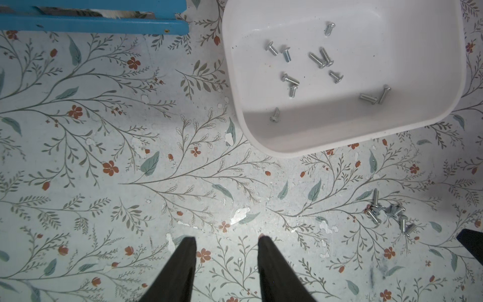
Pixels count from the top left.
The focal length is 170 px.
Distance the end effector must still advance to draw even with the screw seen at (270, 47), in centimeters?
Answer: Approx. 18.6 cm.
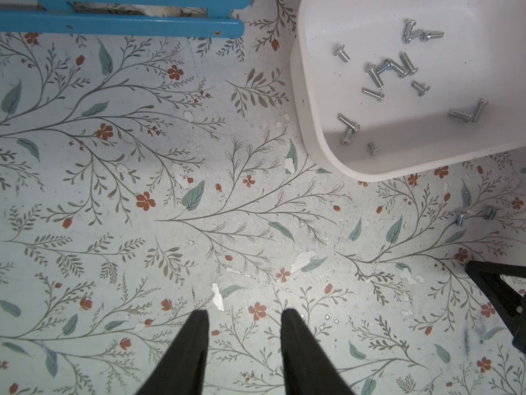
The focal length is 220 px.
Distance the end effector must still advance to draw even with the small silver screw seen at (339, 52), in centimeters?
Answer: Approx. 20.7 cm.
